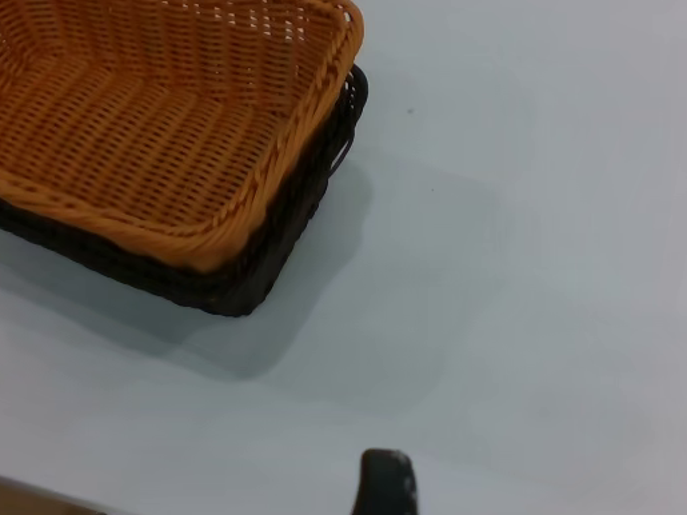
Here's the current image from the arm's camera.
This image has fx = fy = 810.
Prompt: Please estimate how far the spot at (494, 260) lies from the spot at (534, 139). (Unit: centimeters) Tell me briefly.
Response: It comes to 11.2 centimetres.

Prompt: how about the spot at (494, 260), is it farther than 34 centimetres from the camera
(Y/N)
Response: Y

Prompt: Report the depth value at the spot at (376, 79). (Unit: centimeters) Tell me briefly.
Response: Close to 65.1 centimetres.

Prompt: Give me the depth of the spot at (210, 43). (Unit: centimeters) Tell me briefly.
Response: Looks like 56.4 centimetres.

Prompt: How far away does the spot at (534, 139) sit from the point where this was shot (centimeters)? Tell me briefly.
Response: About 61.1 centimetres from the camera.

Prompt: Depth estimate for the spot at (236, 215), please. (Unit: centimeters) Tell me briefly.
Response: Roughly 41.8 centimetres.

